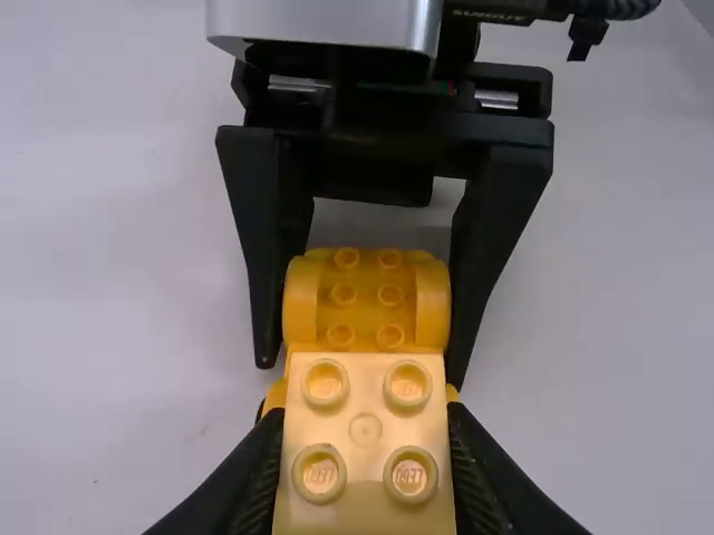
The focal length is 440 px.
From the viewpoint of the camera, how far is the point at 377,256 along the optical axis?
13.1 centimetres

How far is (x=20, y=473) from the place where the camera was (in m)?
0.142

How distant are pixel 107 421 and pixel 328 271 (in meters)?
0.098

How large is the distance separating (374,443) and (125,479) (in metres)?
0.107

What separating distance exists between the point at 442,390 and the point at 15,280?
198 millimetres

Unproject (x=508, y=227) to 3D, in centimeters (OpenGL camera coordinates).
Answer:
(4.2, 1.3, -12.8)

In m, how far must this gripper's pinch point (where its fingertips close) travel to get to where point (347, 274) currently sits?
0.048

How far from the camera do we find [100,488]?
0.456ft

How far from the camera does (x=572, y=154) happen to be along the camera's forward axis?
8.97 inches

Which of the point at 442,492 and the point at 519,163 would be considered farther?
the point at 519,163

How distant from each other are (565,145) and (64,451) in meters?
0.260

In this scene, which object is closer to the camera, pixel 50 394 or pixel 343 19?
pixel 343 19

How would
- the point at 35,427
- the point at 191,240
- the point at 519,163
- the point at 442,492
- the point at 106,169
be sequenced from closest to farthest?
the point at 442,492, the point at 519,163, the point at 35,427, the point at 191,240, the point at 106,169

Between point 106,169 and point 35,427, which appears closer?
point 35,427

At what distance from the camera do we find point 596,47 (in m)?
0.288

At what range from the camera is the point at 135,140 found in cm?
24.1

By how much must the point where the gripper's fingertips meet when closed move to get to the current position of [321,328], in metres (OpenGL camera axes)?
(-0.013, 0.019, -0.027)

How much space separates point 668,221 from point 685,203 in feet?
0.055

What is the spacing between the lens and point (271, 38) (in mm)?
87

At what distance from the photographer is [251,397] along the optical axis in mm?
156

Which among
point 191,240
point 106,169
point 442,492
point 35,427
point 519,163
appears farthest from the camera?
point 106,169

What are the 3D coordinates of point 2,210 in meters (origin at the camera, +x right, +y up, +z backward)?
(-0.179, 0.030, -0.212)

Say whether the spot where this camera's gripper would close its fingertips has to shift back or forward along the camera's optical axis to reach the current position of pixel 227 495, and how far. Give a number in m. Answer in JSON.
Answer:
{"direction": "back", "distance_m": 0.036}

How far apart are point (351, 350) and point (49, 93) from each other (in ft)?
0.921

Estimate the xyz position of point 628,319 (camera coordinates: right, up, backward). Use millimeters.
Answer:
(104, -19, -171)

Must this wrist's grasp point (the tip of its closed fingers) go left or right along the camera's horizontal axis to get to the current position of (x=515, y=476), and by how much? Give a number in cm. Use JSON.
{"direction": "right", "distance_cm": 2.1}

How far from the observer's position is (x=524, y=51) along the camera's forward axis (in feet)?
0.942
